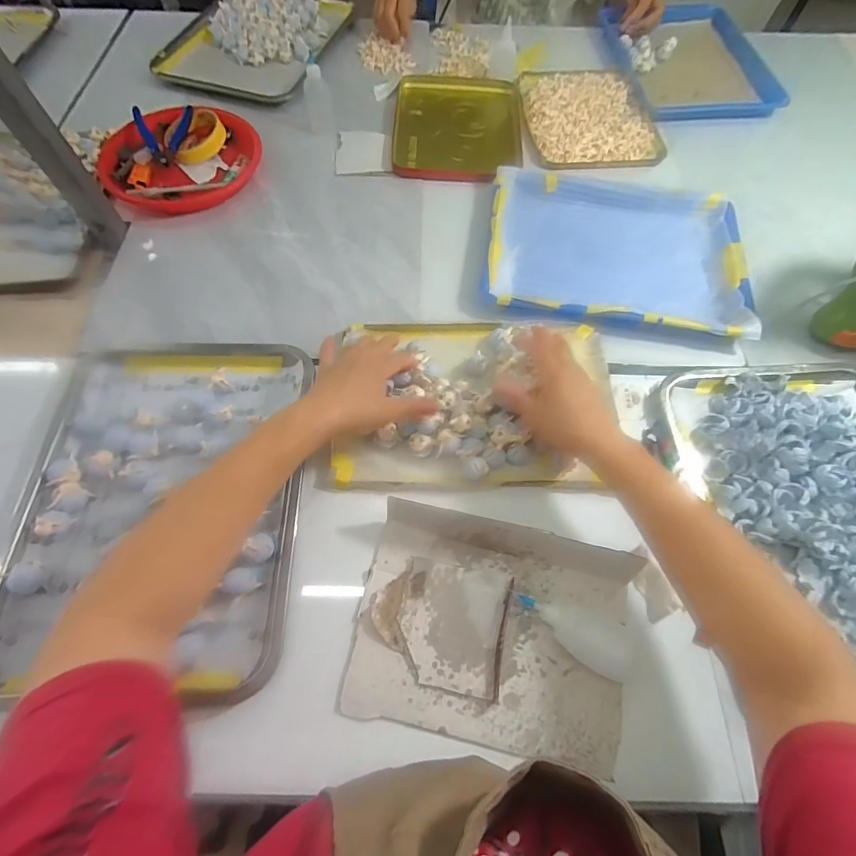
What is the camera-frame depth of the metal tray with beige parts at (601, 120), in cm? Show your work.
Opposite edges: (522, 120), (654, 121)
True size across the line of sight ~ 21.8 cm
Size in pixels = sqrt((654 - 522)**2 + (121 - 120)**2) = 132 px
Focal length ~ 450 px
Distance from the camera = focal length * true size / size in pixels = 450 * 21.8 / 132 = 74.3 cm
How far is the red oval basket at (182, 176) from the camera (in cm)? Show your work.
Opposite edges: (96, 163), (262, 155)
True size across the line of sight ~ 23.9 cm
Size in pixels = sqrt((262 - 96)**2 + (163 - 155)**2) = 166 px
Distance from the camera = focal length * true size / size in pixels = 450 * 23.9 / 166 = 64.8 cm
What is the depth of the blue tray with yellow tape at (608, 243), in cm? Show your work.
Opposite edges: (489, 236), (747, 273)
True size across the line of sight ~ 34.4 cm
Size in pixels = sqrt((747 - 489)**2 + (273 - 236)**2) = 261 px
Distance from the camera = focal length * true size / size in pixels = 450 * 34.4 / 261 = 59.3 cm
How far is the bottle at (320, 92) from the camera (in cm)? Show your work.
Opposite edges: (311, 60), (324, 134)
True size across the line of sight ~ 11.3 cm
Size in pixels = sqrt((324 - 311)**2 + (134 - 60)**2) = 75 px
Distance from the camera = focal length * true size / size in pixels = 450 * 11.3 / 75 = 67.8 cm
